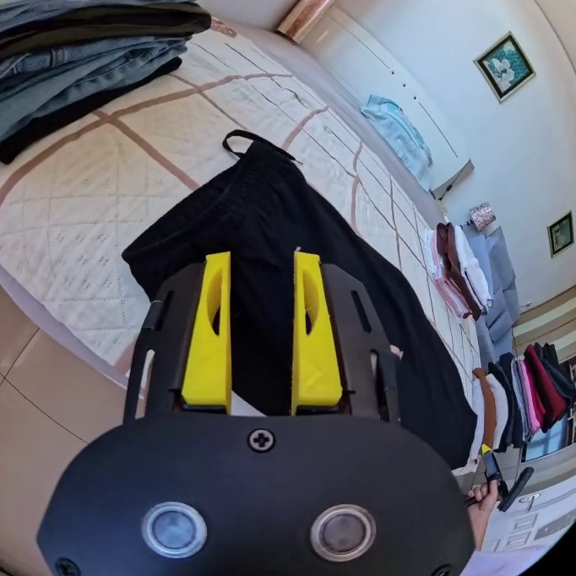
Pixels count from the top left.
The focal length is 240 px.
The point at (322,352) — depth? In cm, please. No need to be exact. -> 8 centimetres
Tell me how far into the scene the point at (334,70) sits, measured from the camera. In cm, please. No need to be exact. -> 140 centimetres
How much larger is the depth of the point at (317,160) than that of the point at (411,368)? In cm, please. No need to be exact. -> 8 centimetres
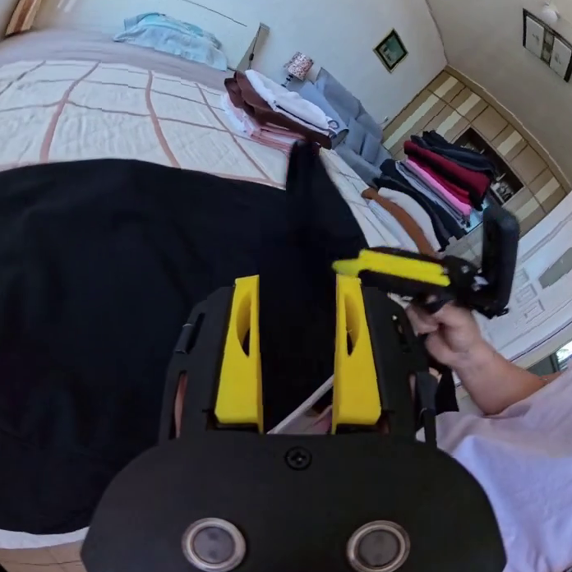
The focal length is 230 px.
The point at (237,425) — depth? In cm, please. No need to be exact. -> 6 centimetres
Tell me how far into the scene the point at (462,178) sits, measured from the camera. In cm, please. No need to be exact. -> 55 centimetres
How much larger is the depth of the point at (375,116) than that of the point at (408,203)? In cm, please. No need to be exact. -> 226 centimetres
